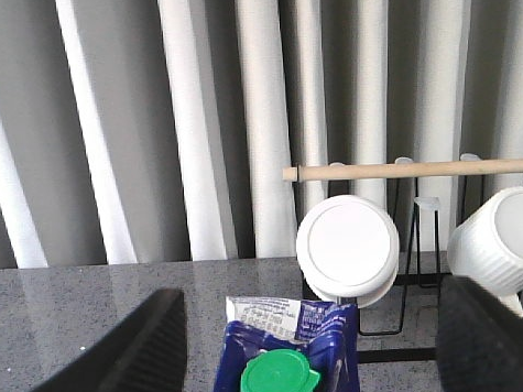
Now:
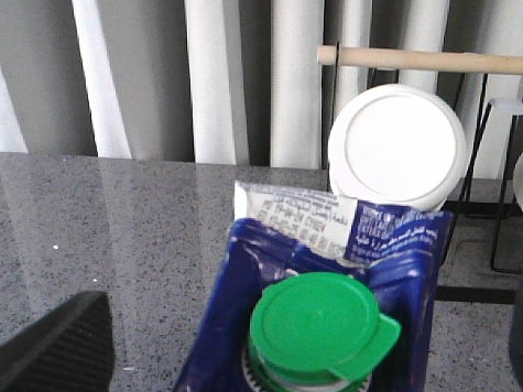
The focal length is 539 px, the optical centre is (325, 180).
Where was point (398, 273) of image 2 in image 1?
[324, 345]
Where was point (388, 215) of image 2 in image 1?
[320, 308]
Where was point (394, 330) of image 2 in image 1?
[317, 377]
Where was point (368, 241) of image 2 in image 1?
[309, 326]
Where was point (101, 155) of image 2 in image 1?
[112, 262]
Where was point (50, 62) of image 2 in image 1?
[66, 190]
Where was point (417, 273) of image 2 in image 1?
[333, 344]
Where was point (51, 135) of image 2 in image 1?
[68, 250]
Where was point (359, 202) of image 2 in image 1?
[302, 301]
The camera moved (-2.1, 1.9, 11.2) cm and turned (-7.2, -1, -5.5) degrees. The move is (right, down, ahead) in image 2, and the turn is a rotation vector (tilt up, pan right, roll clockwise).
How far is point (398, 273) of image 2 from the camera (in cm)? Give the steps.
Same point in image 1: (324, 345)
Lens distortion: small
Without the rotation = (324, 345) rotated by (7.2, 1, 5.5) degrees = (321, 273)
Parallax in x = 321 - 398 = -77 px
Pixels from centre = 321 - 325 = -4 px
Depth = (focal length · move right - pixels from centre · move ahead) / parallax = (539 · (-2.1) - (-4) · 11.2) / (-77) = (-1131.9 - (-44.8)) / (-77) = -1087.1 / (-77) = 14.1 cm
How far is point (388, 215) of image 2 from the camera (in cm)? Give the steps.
Same point in image 1: (320, 308)
Lens distortion: small
Without the rotation = (320, 308) rotated by (7.2, 1, 5.5) degrees = (321, 238)
Parallax in x = 321 - 388 = -67 px
Pixels from centre = 321 - 325 = -4 px
Depth = (focal length · move right - pixels from centre · move ahead) / parallax = (539 · (-2.1) - (-4) · 11.2) / (-67) = (-1131.9 - (-44.8)) / (-67) = -1087.1 / (-67) = 16.2 cm
